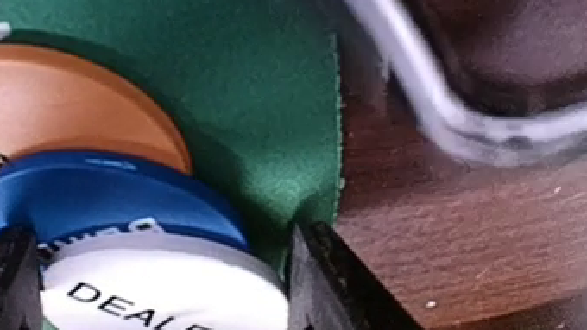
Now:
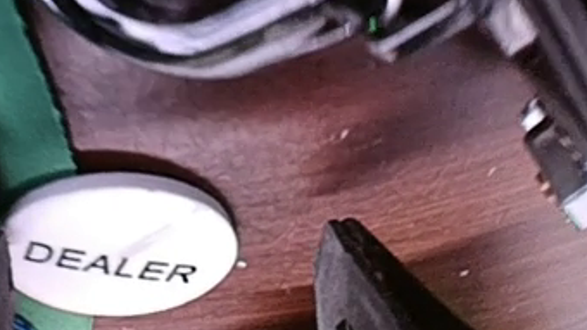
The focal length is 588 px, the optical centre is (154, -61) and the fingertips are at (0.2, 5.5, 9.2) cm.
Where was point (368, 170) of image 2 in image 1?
[550, 217]
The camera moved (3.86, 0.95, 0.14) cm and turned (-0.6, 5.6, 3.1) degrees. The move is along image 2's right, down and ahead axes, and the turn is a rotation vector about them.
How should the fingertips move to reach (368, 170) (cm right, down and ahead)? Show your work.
Same point in image 1: (550, 217)
Lens distortion: too large to triangulate
Depth ≈ 9.7 cm
Right of the camera ≈ 3.9 cm
Down from the camera ≈ 4.2 cm
From the fingertips = (right, down, depth) - fingertips = (3.9, 4.2, 9.7) - (0.2, 5.5, 9.2) = (3.7, -1.3, 0.5) cm
Would closing now pinch that exact spot? maybe
